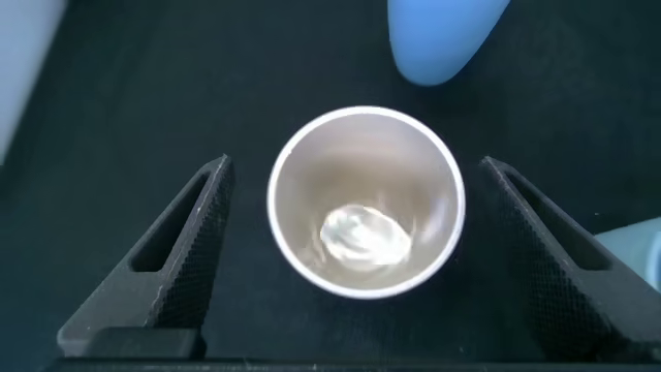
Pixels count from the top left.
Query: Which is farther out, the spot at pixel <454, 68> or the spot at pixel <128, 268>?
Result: spot at pixel <454, 68>
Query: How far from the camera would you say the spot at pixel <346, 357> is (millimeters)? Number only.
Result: 205
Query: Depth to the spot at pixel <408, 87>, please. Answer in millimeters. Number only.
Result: 263
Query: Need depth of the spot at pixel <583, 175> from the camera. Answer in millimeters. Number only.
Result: 221
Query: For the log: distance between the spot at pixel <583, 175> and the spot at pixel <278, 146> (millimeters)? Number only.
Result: 214
